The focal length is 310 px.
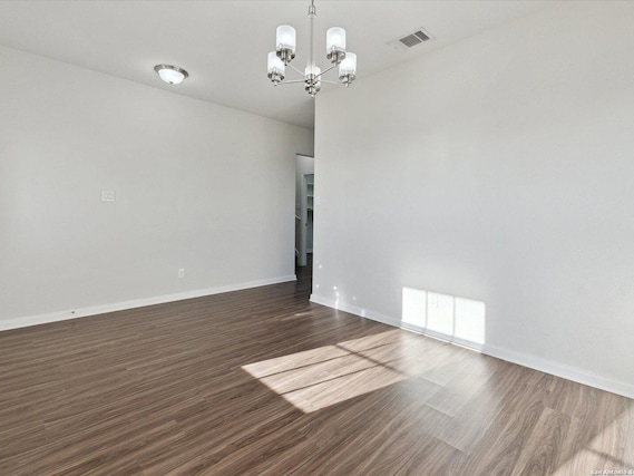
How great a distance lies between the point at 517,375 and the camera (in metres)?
2.29

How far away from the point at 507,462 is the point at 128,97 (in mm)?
5036

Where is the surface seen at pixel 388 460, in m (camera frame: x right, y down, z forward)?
(0.35, 1.10, 1.50)

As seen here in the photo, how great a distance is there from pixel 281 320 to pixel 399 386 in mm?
1734

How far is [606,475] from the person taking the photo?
1382mm

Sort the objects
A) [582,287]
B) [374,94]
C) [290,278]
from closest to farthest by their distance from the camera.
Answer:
[582,287], [374,94], [290,278]

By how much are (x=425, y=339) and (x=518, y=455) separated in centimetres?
150

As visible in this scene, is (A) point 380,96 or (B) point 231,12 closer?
(B) point 231,12

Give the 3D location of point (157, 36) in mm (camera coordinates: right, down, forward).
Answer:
(-1482, -1886, 2943)

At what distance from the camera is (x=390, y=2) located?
92.6 inches

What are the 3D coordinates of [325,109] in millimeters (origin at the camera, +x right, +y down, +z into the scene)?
(128, -1712, 4108)

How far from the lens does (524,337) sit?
2457 millimetres

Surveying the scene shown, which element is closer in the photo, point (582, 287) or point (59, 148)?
point (582, 287)

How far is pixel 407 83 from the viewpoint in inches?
127

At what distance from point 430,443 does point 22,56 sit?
16.4ft

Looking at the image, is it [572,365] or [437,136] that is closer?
[572,365]

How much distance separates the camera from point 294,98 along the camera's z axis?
4417 mm

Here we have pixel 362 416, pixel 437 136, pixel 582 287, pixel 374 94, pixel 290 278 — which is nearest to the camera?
pixel 362 416

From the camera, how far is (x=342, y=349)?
2.78m

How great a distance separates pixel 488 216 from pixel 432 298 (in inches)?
37.5

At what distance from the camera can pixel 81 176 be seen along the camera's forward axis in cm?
370

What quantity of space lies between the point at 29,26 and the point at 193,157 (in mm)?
2005

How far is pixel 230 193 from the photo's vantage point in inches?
196
